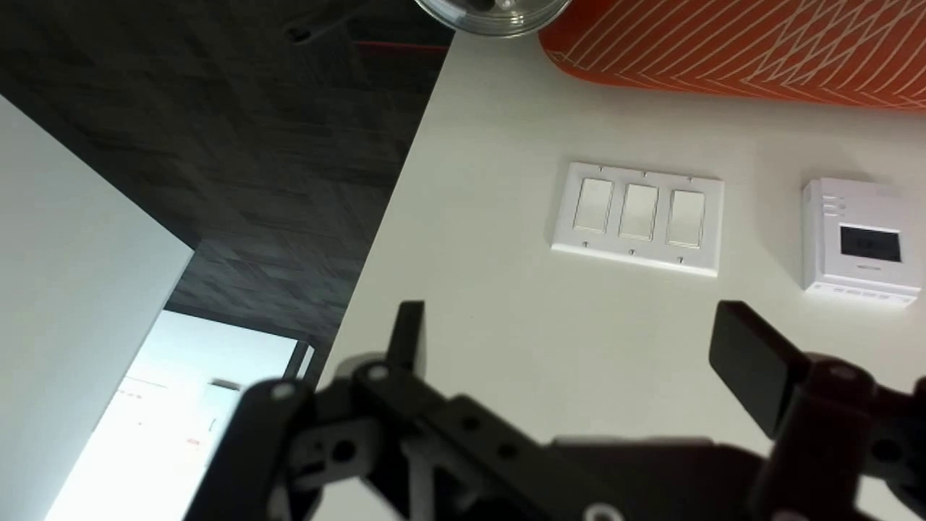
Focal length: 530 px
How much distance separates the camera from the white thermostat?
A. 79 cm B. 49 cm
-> B.
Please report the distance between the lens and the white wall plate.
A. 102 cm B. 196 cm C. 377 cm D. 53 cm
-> D.
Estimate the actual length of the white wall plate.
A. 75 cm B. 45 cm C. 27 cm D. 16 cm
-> D.
